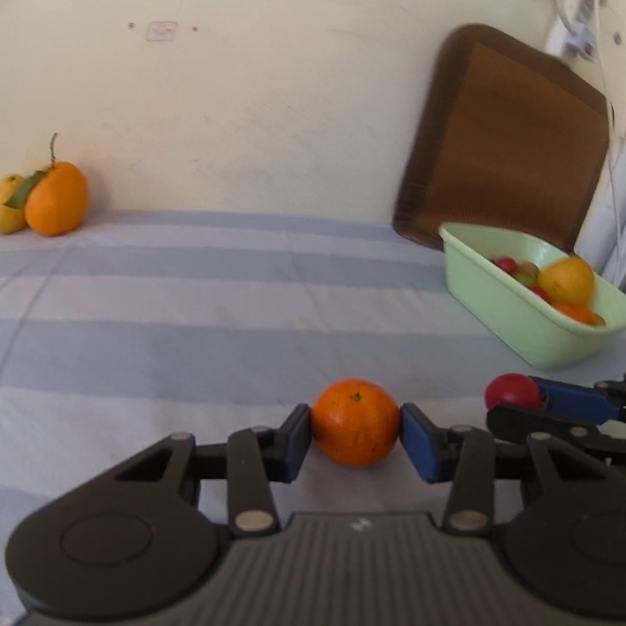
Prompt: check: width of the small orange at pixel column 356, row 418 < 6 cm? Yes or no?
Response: yes

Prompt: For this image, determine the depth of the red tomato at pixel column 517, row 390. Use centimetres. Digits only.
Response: 16.0

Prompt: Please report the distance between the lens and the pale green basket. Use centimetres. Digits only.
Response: 23.3

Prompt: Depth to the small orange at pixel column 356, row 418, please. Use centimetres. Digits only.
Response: 14.2

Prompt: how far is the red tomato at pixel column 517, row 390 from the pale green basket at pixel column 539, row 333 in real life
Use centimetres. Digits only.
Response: 9.3

